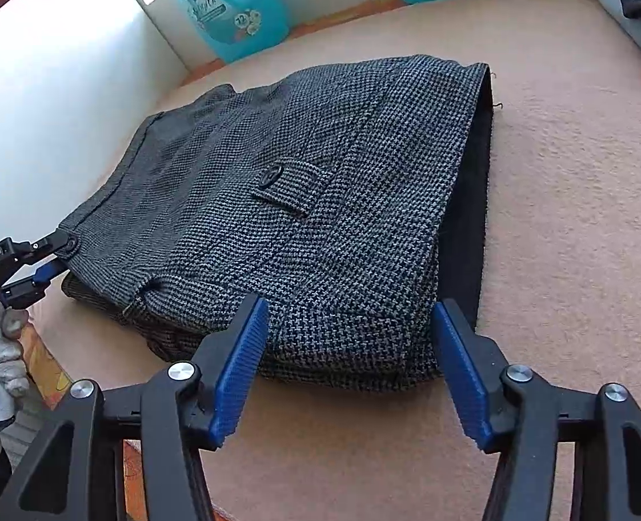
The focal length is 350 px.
From this vantage point, how far off is the peach cloth at (x=601, y=282)?

12.1 cm

Find the depth of the spot at (x=407, y=503).

11.6 cm

Find the depth of the pants at (x=309, y=208).

16.7 cm

Is the spot at (x=309, y=36) or is the spot at (x=191, y=147) the farther one from the camera?

the spot at (x=309, y=36)

